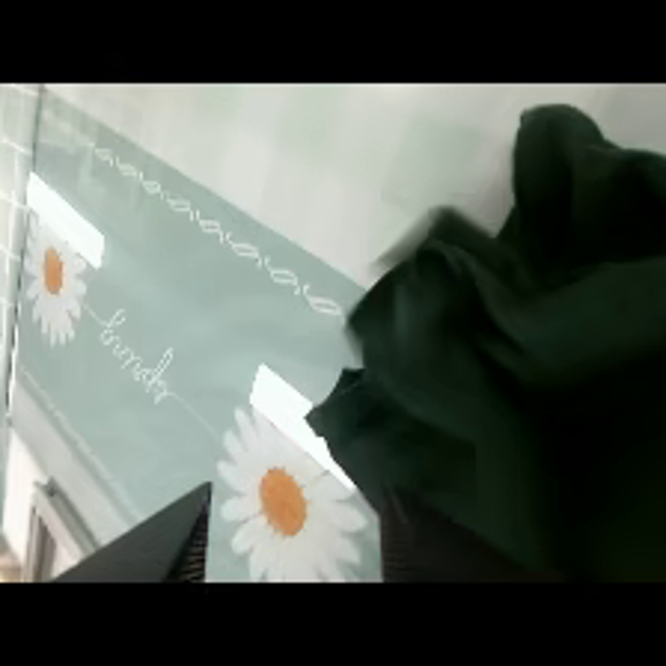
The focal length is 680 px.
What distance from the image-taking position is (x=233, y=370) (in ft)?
1.40

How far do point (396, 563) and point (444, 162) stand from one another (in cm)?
18.2

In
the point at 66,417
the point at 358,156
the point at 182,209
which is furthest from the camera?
the point at 66,417

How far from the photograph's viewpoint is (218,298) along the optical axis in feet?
1.41

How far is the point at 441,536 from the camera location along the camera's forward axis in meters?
0.15

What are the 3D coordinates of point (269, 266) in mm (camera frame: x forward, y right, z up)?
(388, -11, 59)

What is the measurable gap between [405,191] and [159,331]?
24.4cm

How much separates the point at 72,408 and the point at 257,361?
294 mm

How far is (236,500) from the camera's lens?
437 mm

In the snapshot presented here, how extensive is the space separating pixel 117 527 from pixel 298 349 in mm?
295

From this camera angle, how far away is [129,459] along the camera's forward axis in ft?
1.80

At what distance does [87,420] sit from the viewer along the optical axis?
60.6cm

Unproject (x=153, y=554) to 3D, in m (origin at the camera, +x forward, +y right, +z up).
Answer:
(0.142, -0.028, -0.039)

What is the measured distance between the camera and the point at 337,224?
34.2 centimetres

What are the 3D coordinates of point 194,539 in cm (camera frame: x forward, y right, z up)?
(16.9, -2.3, -4.2)

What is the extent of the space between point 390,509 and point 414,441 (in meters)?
0.13

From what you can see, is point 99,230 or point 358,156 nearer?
point 358,156

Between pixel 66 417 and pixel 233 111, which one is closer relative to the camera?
pixel 233 111

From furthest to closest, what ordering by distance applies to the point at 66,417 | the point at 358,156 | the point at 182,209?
the point at 66,417 > the point at 182,209 > the point at 358,156

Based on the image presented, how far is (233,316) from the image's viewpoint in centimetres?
42.0

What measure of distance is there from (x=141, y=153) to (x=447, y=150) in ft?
0.90

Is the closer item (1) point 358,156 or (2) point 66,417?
(1) point 358,156

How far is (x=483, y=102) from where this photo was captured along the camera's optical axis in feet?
0.89
